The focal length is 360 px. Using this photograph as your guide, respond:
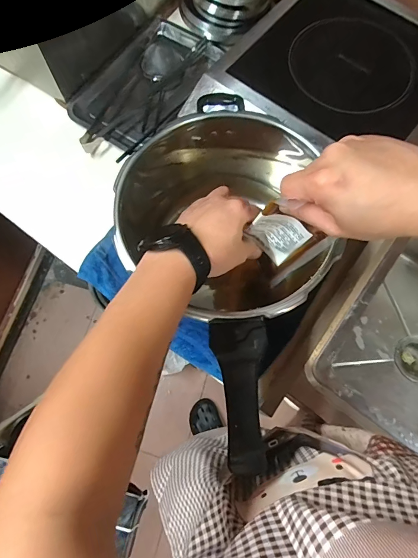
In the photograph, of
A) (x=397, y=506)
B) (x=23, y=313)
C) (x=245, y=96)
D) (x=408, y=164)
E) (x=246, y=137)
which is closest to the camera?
(x=408, y=164)

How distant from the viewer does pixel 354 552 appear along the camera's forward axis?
0.656 ft

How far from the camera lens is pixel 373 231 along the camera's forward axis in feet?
0.891

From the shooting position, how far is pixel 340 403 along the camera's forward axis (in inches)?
22.23

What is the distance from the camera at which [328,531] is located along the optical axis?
0.220 metres

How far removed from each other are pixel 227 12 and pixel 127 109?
11.18 inches

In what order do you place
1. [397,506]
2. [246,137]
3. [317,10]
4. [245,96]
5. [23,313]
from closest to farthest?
[397,506], [246,137], [245,96], [317,10], [23,313]

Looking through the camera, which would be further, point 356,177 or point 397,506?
point 397,506

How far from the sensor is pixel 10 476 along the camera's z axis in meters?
0.199

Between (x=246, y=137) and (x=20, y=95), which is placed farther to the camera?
(x=20, y=95)

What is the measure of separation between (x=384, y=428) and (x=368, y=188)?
1.479 feet

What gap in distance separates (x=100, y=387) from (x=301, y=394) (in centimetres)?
40.9

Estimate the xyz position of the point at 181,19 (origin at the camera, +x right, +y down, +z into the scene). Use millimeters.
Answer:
(-58, -541, 747)

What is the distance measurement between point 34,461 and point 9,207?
55.2cm

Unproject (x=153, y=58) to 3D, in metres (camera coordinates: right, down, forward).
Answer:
(-0.109, -0.432, 0.702)

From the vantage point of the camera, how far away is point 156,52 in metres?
0.703

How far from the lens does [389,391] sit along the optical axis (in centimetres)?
83.2

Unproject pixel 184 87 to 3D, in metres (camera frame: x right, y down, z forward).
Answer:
(-0.051, -0.393, 0.735)

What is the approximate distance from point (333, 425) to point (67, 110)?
28.70 inches

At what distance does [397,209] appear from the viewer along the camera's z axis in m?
0.253

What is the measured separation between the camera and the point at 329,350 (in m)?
0.584

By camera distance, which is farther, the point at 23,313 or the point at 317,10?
the point at 23,313

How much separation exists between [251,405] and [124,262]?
0.209 meters
